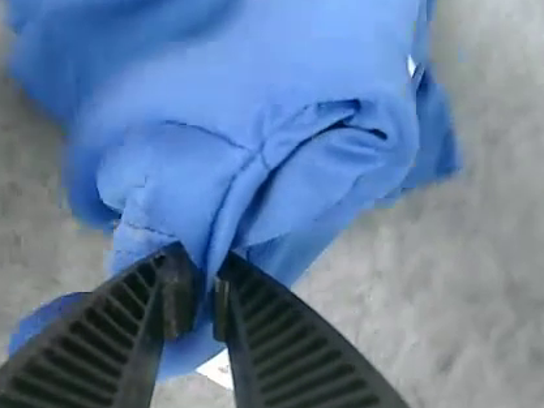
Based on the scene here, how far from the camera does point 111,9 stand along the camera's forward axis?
224 mm

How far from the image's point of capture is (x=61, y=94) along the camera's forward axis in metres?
0.24

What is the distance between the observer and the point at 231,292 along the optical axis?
12.0cm

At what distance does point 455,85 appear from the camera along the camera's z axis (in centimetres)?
28.2

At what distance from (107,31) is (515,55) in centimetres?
18.8

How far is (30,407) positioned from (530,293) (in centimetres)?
27.4

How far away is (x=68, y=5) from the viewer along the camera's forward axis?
8.66 inches

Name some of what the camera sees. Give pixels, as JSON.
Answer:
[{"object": "blue shirt", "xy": [241, 103]}]

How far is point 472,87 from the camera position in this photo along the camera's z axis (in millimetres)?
284

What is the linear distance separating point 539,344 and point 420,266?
74mm

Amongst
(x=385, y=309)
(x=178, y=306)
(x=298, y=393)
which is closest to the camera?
(x=298, y=393)

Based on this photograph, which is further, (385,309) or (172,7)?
(385,309)

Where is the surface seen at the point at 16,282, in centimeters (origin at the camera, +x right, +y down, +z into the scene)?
(-11.5, 3.5, 26.2)

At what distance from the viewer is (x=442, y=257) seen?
0.968 feet

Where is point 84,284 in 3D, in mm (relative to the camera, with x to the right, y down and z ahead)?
(-86, 37, 268)

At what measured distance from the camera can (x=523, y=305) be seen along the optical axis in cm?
30.6

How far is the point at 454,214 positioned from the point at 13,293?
209mm

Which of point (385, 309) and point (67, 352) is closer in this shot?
point (67, 352)
